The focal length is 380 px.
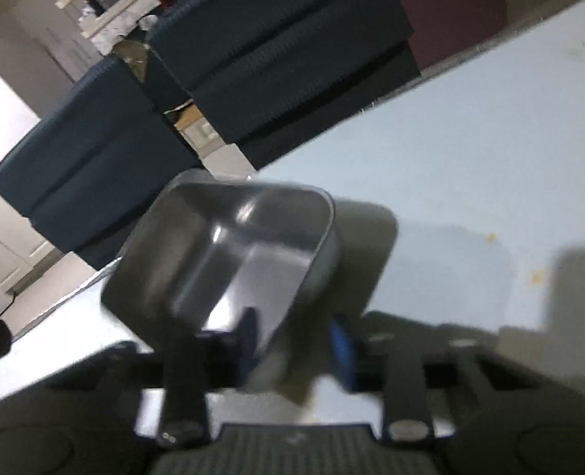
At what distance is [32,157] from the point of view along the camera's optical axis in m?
0.54

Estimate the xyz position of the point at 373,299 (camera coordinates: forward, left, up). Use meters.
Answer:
(0.174, -0.038, -0.029)

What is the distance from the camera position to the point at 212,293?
19.6 cm

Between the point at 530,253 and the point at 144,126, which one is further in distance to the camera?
the point at 144,126

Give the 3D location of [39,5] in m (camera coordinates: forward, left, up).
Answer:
(1.329, 1.289, 1.166)

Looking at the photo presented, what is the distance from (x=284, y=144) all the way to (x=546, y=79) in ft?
1.61

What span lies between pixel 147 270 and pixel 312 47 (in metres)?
0.47

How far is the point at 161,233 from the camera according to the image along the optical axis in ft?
0.65

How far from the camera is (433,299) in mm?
159

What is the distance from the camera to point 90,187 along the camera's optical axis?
0.61 m

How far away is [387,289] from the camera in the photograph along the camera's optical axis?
17.4 centimetres

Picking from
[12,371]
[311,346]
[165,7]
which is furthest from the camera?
[165,7]

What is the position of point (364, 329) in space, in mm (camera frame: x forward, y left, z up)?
(168, -33, -42)

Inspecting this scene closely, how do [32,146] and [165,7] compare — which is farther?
[165,7]

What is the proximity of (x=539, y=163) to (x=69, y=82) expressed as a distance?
83.32 inches

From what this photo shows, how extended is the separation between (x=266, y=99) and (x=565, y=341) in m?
0.54

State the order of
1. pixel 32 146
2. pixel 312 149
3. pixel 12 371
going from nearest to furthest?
pixel 312 149 < pixel 12 371 < pixel 32 146

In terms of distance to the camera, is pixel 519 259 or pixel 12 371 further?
pixel 12 371

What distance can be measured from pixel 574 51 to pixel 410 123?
0.15 meters

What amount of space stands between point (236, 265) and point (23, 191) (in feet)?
2.03

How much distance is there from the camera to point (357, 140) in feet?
0.80

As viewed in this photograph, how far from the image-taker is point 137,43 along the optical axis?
1.39 meters

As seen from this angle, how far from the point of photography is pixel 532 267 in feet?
0.47
